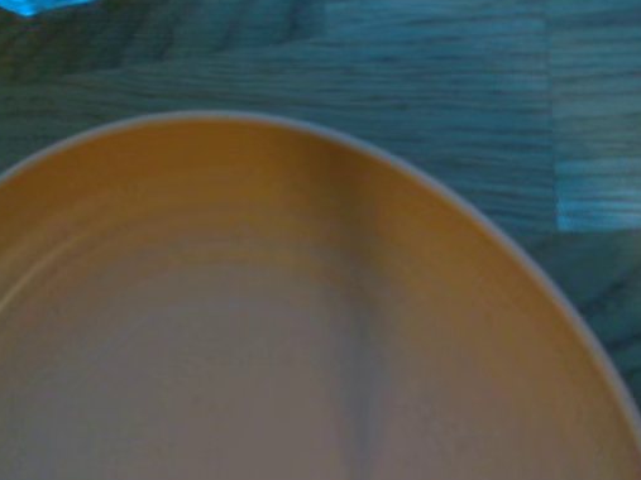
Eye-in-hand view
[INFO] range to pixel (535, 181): 6.2 inches
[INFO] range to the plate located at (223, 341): 7.0 inches
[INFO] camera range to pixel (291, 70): 7.1 inches
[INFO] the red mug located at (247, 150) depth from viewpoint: No red mug in view
